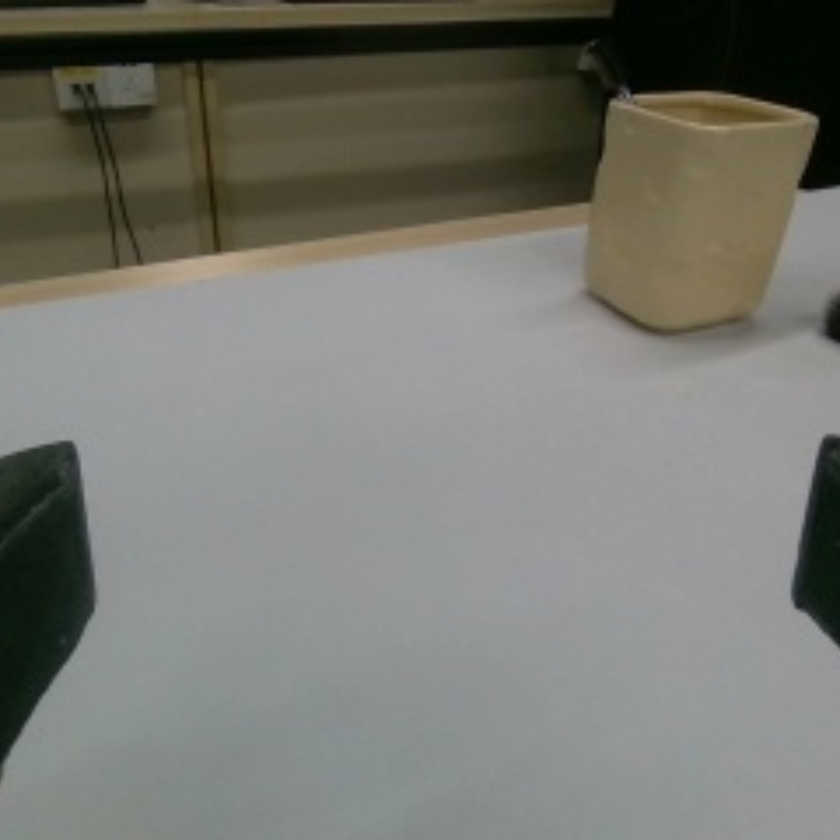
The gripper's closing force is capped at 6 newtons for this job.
In the real world, how wide is the cup near column 694, row 208, in inches? Number only.
3.9

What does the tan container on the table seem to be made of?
It seems to be made of ceramic.

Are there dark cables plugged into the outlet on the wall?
Yes, there are.

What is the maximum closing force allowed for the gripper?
The maximum closing force is 6 newtons.

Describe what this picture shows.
A tan, square-sided container stands on a pale grey tabletop between two dark gripper fingers, with a wall outlet and cables in the background.

